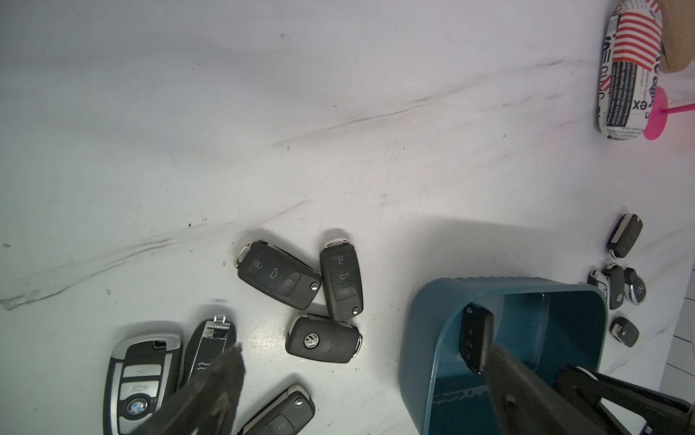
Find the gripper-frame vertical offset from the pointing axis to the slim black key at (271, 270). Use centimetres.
3.3 cm down.
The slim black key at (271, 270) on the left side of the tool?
Yes.
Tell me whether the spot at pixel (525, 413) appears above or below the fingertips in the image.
Below.
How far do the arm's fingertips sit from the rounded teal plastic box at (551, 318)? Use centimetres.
35.0 cm.
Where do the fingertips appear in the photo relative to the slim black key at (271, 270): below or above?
Below.
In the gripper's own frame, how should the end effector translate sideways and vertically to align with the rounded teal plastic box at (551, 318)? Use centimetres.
25.8 cm to the right, 16.7 cm down.
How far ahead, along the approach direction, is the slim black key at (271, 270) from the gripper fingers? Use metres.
0.091 m.
